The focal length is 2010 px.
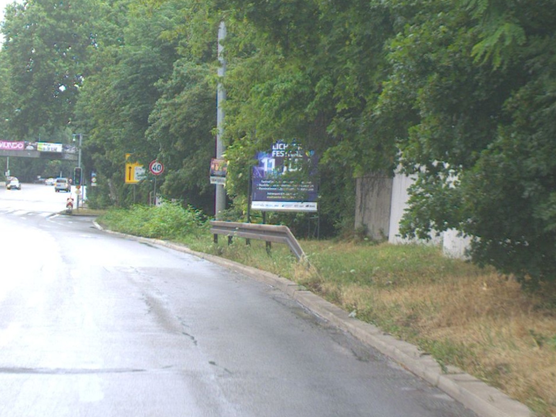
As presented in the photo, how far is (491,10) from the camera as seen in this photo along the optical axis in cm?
1777

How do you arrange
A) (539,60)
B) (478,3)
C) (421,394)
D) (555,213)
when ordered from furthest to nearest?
(539,60) → (555,213) → (478,3) → (421,394)

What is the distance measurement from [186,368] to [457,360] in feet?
7.19

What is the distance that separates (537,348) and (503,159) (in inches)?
98.2

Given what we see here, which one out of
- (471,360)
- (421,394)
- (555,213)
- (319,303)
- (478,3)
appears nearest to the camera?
(421,394)

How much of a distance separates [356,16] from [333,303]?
4.75 m

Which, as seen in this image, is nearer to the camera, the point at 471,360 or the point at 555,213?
the point at 471,360

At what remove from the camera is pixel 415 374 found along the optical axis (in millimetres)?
16320

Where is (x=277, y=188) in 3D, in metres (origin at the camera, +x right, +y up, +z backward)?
(0.00, 0.52, -52.98)

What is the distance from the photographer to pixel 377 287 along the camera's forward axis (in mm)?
26793

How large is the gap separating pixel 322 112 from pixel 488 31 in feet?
81.2

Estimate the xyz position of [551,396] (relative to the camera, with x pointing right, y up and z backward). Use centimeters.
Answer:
(180, -123, -1330)

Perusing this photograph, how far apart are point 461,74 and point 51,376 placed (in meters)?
6.02

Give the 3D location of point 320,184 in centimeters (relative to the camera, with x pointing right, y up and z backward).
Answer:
(111, 62, -5271)

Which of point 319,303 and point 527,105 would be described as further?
point 319,303

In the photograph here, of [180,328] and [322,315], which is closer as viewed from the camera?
[180,328]

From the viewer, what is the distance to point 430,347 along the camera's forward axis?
17914mm

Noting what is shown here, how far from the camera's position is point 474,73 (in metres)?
19.7

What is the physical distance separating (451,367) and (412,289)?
394 inches

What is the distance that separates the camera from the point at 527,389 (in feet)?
44.9

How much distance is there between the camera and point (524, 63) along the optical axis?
17.5m

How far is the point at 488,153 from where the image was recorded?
19.7 metres

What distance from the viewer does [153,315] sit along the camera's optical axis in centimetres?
2251
